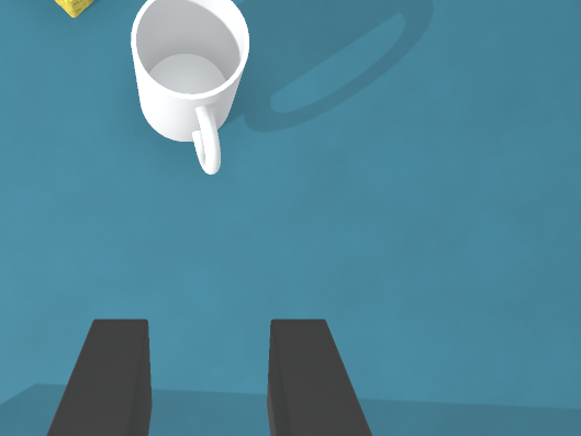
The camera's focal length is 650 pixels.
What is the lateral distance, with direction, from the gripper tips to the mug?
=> Roughly 1.5 centimetres left for the mug.
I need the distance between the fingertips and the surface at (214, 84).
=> Roughly 40.2 centimetres.
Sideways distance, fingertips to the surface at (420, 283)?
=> Maybe 16.2 centimetres right.
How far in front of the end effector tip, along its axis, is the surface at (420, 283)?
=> Roughly 34.0 centimetres ahead of the tips.
